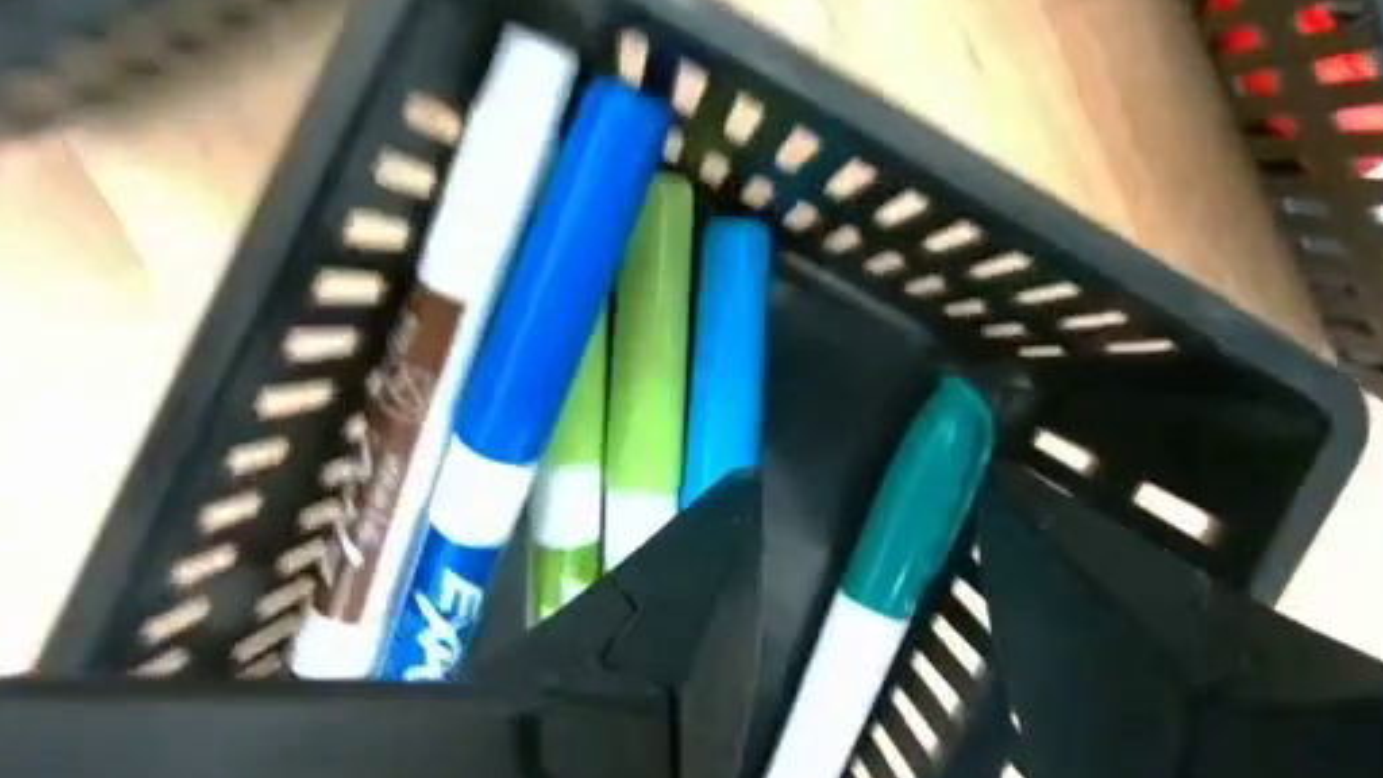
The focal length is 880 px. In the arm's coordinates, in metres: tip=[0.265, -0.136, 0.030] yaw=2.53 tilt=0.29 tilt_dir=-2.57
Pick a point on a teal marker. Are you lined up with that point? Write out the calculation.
Teal marker: at (890, 547)
Going straight down, the gripper lands at: (825, 449)
Gap right in the image ≈ 0.008 m
Gap up in the image ≈ -0.011 m
Image right, in the arm's axes = (cos(yaw), sin(yaw)) = (cos(2.53), sin(2.53)) = (-0.819, 0.574)
Image up, in the arm's axes = (-sin(yaw), cos(yaw)) = (-0.574, -0.819)
Move = gap right · image right + gap up · image up = 0.008 · (-0.819, 0.574) + (-0.011) · (-0.574, -0.819) = (0.000, 0.014) m
Goal = tip + move = (0.265, -0.136) + (0.000, 0.014) = (0.265, -0.122) m
Distance to move = √(0.000² + 0.014²) = 0.014 m
Lined up (within 0.02 m)? 0.014 < 0.02, so yes
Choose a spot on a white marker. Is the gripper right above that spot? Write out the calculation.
White marker: at (425, 411)
Going straight down, the gripper lands at: (825, 449)
Gap right in the image ≈ -0.052 m
Gap up in the image ≈ 0.012 m
Image right, in the arm's axes = (cos(yaw), sin(yaw)) = (cos(2.53), sin(2.53)) = (-0.819, 0.574)
Image up, in the arm's axes = (-sin(yaw), cos(yaw)) = (-0.574, -0.819)
Move = gap right · image right + gap up · image up = -0.052 · (-0.819, 0.574) + 0.012 · (-0.574, -0.819) = (0.036, -0.040) m
Goal = tip + move = (0.265, -0.136) + (0.036, -0.040) = (0.301, -0.176) m
Distance to move = √(0.036² + (-0.040)²) = 0.054 m
Lined up (within 0.02 m)? 0.054 ≥ 0.02, so no
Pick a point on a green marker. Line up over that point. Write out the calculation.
Green marker: at (641, 374)
Going straight down, the gripper lands at: (825, 449)
Gap right in the image ≈ -0.028 m
Gap up in the image ≈ 0.015 m
Image right, in the arm's axes = (cos(yaw), sin(yaw)) = (cos(2.53), sin(2.53)) = (-0.819, 0.574)
Image up, in the arm's axes = (-sin(yaw), cos(yaw)) = (-0.574, -0.819)
Move = gap right · image right + gap up · image up = -0.028 · (-0.819, 0.574) + 0.015 · (-0.574, -0.819) = (0.014, -0.028) m
Goal = tip + move = (0.265, -0.136) + (0.014, -0.028) = (0.279, -0.164) m
Distance to move = √(0.014² + (-0.028)²) = 0.031 m
Lined up before the move (within 0.02 m)? 0.031 ≥ 0.02, so no
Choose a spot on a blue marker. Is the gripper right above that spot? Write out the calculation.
Blue marker: at (533, 374)
Going straight down, the gripper lands at: (825, 449)
Gap right in the image ≈ -0.040 m
Gap up in the image ≈ 0.016 m
Image right, in the arm's axes = (cos(yaw), sin(yaw)) = (cos(2.53), sin(2.53)) = (-0.819, 0.574)
Image up, in the arm's axes = (-sin(yaw), cos(yaw)) = (-0.574, -0.819)
Move = gap right · image right + gap up · image up = -0.040 · (-0.819, 0.574) + 0.016 · (-0.574, -0.819) = (0.024, -0.036) m
Goal = tip + move = (0.265, -0.136) + (0.024, -0.036) = (0.289, -0.172) m
Distance to move = √(0.024² + (-0.036)²) = 0.043 m
Lined up (within 0.02 m)? 0.043 ≥ 0.02, so no
